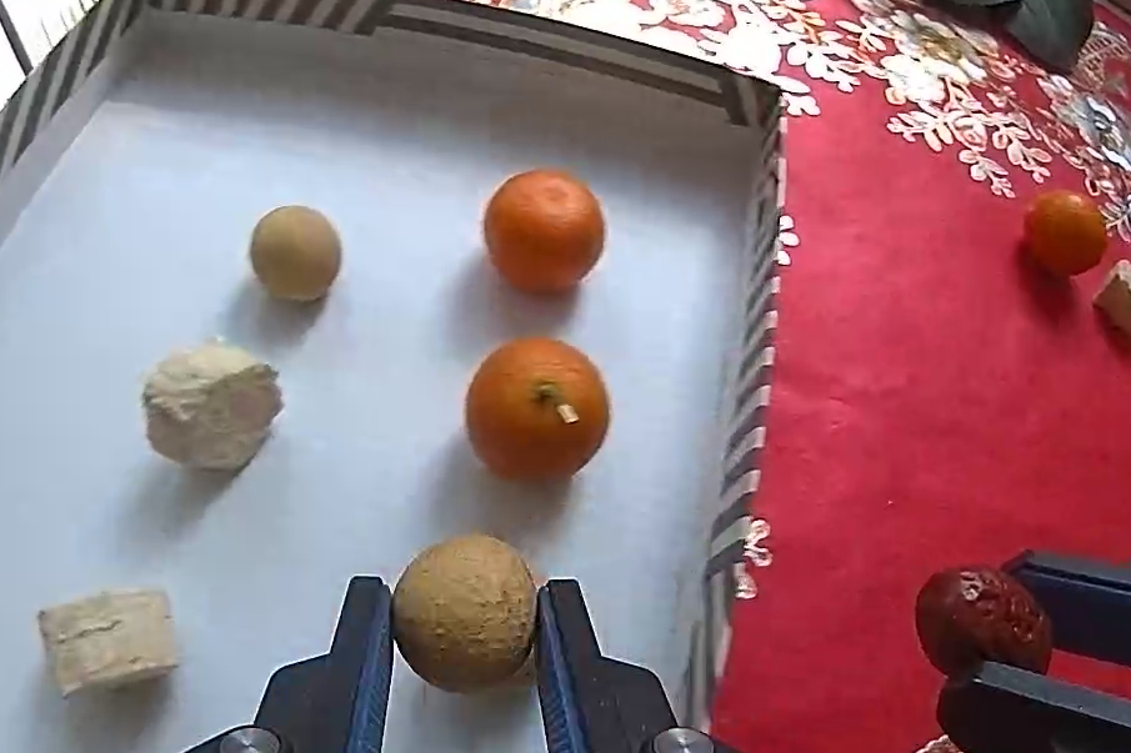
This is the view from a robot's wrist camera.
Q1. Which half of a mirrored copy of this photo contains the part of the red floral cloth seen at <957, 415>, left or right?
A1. left

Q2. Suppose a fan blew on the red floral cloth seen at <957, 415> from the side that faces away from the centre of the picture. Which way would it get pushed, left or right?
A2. left

